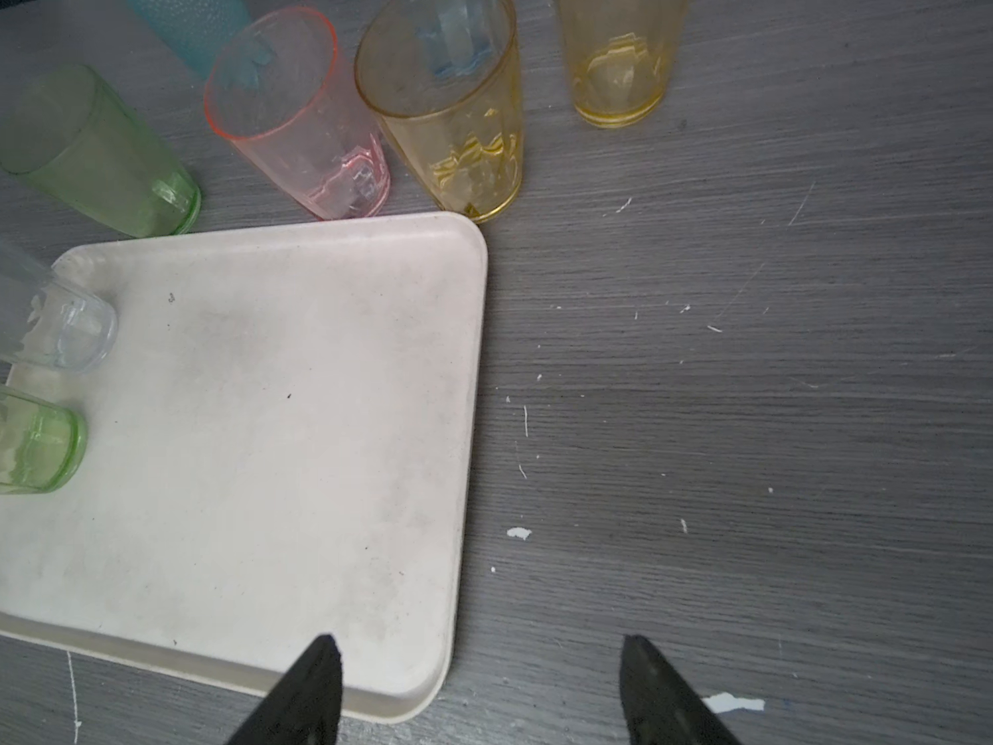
If this photo were cut into a left photo and a right photo, which one, right or left, would the tall green tumbler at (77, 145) mostly be missing from?
Answer:
right
If you push the tall green tumbler sideways from its right side, as seen from the camera, does it move away from the gripper or toward the gripper?
Answer:
away from the gripper
